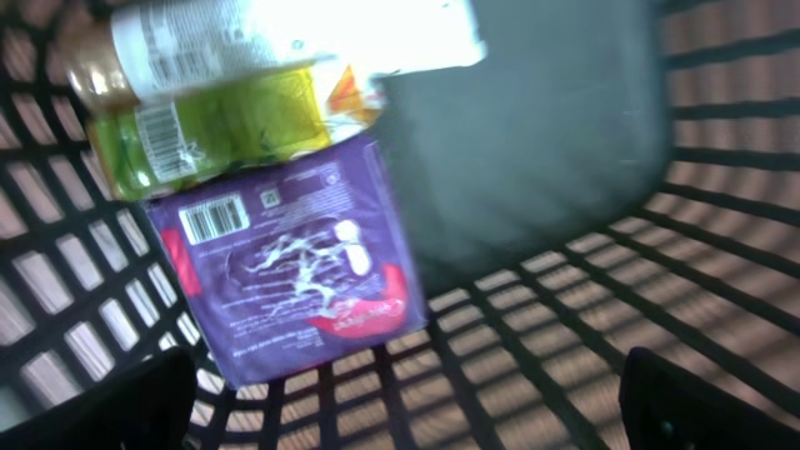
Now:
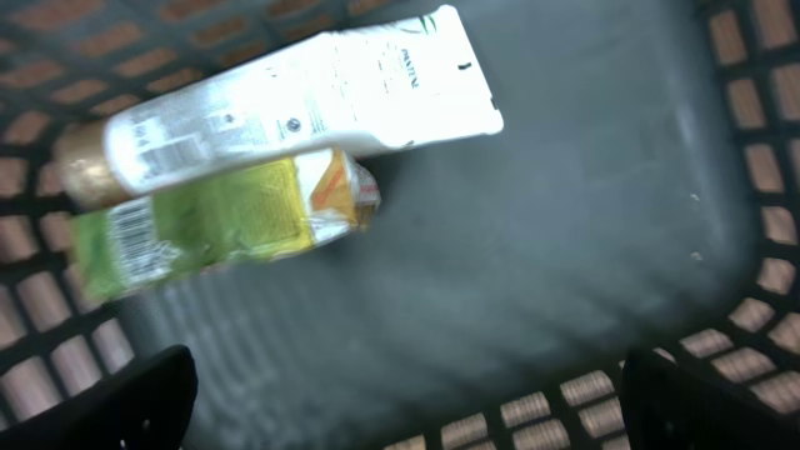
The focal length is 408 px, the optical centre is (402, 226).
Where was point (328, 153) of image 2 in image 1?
[340, 64]
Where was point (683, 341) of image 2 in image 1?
[610, 226]
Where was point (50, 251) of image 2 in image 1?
[64, 158]
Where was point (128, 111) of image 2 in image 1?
[138, 19]
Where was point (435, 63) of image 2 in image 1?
out of view
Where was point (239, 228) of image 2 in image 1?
[263, 130]
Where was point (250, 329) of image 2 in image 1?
hidden
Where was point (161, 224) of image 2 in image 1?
[185, 127]
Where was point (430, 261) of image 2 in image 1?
[415, 168]
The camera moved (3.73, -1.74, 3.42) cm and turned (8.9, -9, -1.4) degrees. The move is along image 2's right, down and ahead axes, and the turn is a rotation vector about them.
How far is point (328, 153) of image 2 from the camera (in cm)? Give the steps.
In image 1: (340, 64)
Lens distortion: small
Corrected for the turn = (340, 64) rotated by (-8.9, 9, 1.4) degrees = (409, 134)
Disparity in x = 409 − 328 = 81 px
Pixels from centre = 409 − 402 = 7 px
Depth = (focal length × move right − pixels from centre × move ahead) ÷ disparity = (408 × 3.73 − 7 × 3.42) ÷ 81 = (1521.84 − 23.94) ÷ 81 = 1497.9 ÷ 81 = 18.5 cm
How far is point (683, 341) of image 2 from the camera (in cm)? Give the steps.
In image 1: (610, 226)
Lens distortion: small
Corrected for the turn = (610, 226) rotated by (-8.9, 9, 1.4) degrees = (702, 300)
Disparity in y = 300 − 341 = -41 px
Pixels from centre = 300 − 226 = 74 px
Depth = (focal length × move down − pixels from centre × move ahead) ÷ disparity = (408 × (-1.74) − 74 × 3.42) ÷ (-41) = (-709.92 − 253.08) ÷ (-41) = -963 ÷ (-41) = 23.5 cm
